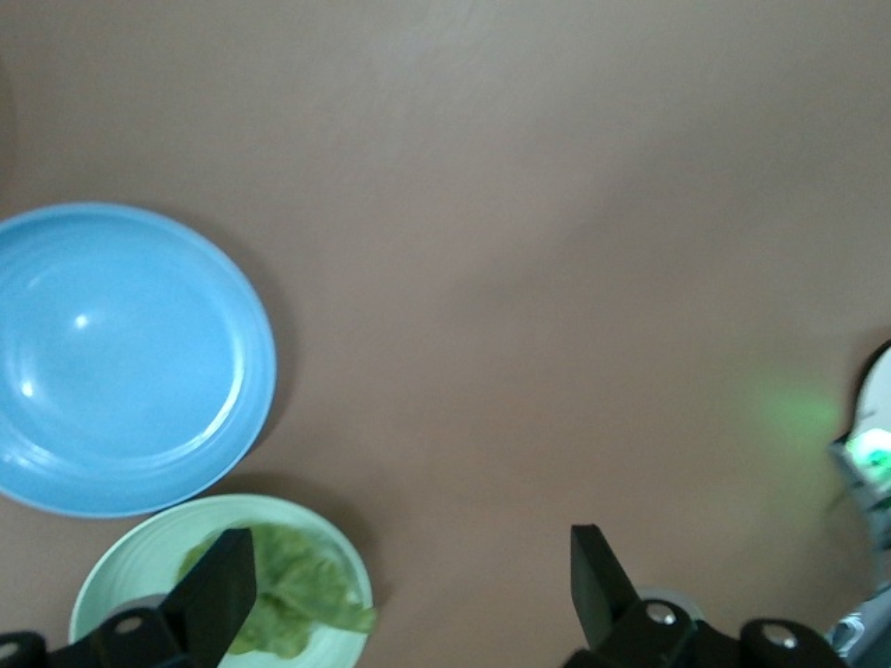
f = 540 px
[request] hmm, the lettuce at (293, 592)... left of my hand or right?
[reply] Left.
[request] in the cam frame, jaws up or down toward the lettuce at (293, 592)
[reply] Down.
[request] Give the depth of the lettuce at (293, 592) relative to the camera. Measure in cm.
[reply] 38.2 cm.
